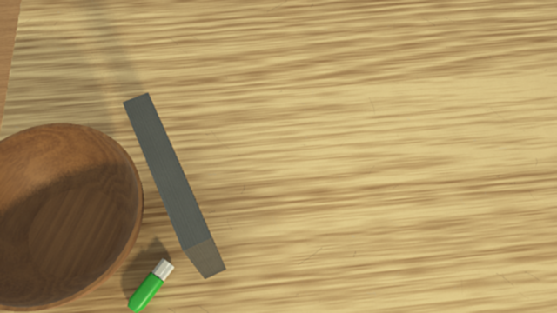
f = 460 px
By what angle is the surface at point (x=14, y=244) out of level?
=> 53 deg
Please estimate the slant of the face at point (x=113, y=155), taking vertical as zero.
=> 19 deg
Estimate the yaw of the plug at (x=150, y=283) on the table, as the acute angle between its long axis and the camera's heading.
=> 32 deg
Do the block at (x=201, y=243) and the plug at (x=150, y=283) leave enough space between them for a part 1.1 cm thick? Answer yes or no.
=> Yes
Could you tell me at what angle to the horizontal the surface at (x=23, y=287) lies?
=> 59 deg
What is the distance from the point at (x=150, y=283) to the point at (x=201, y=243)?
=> 11.4 cm
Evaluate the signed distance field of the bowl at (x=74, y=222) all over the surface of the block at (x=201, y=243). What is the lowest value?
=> 1.2 cm
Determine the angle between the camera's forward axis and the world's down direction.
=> 24 deg
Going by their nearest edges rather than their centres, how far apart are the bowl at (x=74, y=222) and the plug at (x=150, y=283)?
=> 2.6 cm
